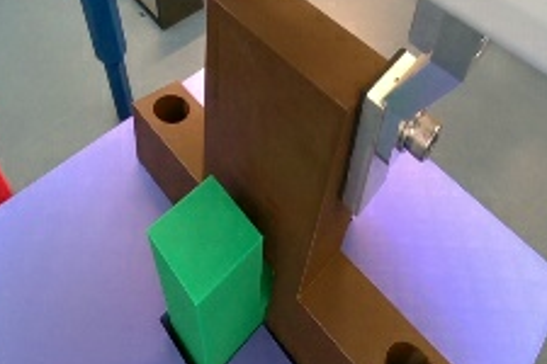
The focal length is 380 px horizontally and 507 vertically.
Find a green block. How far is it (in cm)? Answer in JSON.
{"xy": [210, 265], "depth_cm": 13.0}
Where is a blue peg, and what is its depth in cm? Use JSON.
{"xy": [98, 20], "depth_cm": 25.3}
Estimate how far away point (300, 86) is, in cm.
11.7
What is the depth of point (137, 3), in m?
0.392
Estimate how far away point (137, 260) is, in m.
0.192
